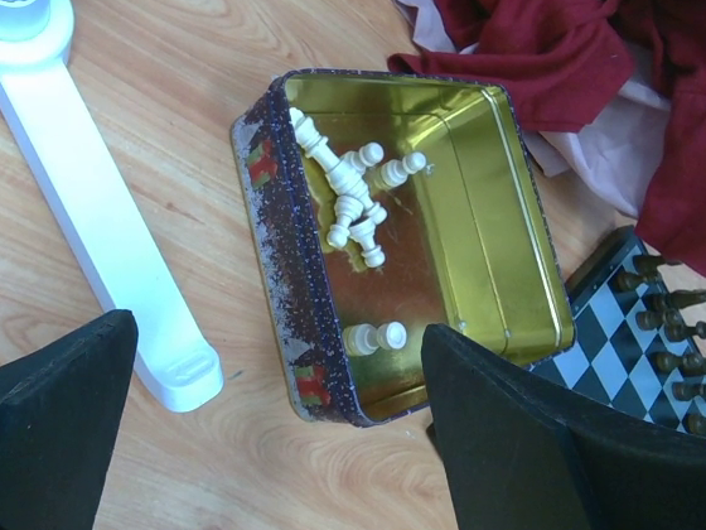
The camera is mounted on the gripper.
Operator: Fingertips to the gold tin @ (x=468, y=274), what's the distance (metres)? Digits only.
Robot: 0.239
